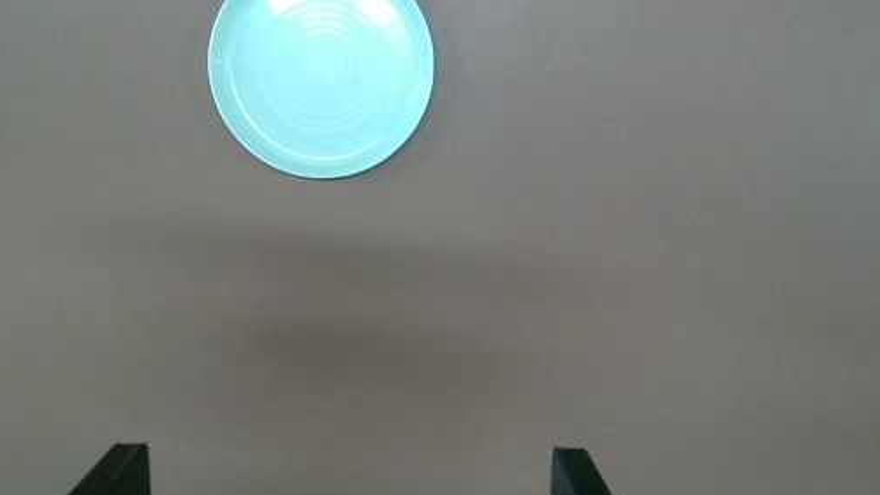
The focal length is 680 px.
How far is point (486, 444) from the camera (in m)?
0.62
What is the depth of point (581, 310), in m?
0.60
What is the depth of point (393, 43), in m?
0.56
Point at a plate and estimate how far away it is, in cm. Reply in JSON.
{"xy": [322, 48], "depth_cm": 56.5}
